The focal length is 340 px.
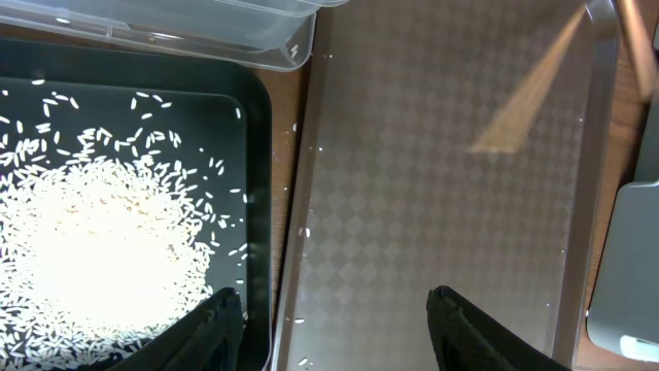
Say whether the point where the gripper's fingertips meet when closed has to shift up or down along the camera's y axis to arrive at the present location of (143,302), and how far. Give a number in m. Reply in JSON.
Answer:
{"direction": "down", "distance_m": 0.039}

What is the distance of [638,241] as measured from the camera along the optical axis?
32.5 cm

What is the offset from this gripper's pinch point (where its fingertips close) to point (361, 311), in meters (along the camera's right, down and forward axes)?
(0.023, 0.063, 0.163)

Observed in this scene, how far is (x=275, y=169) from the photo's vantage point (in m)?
0.233

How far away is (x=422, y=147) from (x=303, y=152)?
99 millimetres

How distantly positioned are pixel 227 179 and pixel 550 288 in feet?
1.051

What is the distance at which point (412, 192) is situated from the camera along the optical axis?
0.268 m

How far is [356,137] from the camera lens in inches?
9.83

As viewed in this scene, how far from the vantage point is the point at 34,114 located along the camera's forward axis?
0.183 metres

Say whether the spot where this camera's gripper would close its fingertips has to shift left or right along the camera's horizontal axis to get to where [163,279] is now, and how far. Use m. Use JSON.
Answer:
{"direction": "left", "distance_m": 0.106}

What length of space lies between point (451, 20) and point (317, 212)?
193 millimetres

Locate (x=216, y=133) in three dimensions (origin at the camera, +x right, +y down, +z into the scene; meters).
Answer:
(-0.075, -0.034, 0.216)

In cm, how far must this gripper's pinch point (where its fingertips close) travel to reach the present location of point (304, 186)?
14.8

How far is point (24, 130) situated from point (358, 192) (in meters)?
0.205

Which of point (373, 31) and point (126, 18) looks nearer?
point (126, 18)

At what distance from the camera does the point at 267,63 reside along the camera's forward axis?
0.746 feet

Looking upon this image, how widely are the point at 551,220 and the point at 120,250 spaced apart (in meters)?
0.362

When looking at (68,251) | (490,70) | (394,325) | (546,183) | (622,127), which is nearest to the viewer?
(68,251)

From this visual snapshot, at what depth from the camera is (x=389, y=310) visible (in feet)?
0.874

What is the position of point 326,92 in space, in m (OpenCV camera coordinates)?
(-0.004, -0.067, 0.241)

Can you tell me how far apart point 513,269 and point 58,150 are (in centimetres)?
35.9

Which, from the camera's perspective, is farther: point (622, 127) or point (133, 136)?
point (622, 127)

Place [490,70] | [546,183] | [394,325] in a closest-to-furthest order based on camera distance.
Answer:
[394,325]
[490,70]
[546,183]

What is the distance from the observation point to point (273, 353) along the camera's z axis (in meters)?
0.234

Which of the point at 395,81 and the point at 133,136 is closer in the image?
the point at 133,136

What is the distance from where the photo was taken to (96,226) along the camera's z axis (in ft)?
0.640

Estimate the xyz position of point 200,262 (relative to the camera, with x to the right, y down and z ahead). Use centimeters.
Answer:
(-8.6, 4.9, 21.6)
